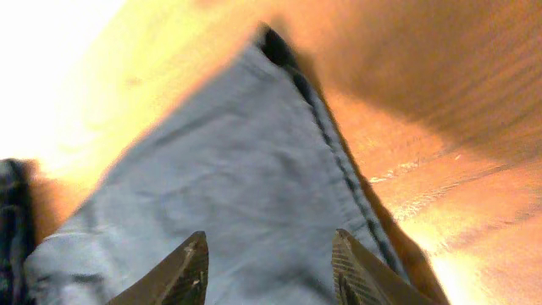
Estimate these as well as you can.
(1) Is the cloth at x=238, y=173 on the gripper's line, within 25 millimetres?
Solution: Nope.
(2) In this picture, how far from the camera is the cloth at x=238, y=173? A rough figure will do.
Solution: Roughly 221 millimetres.
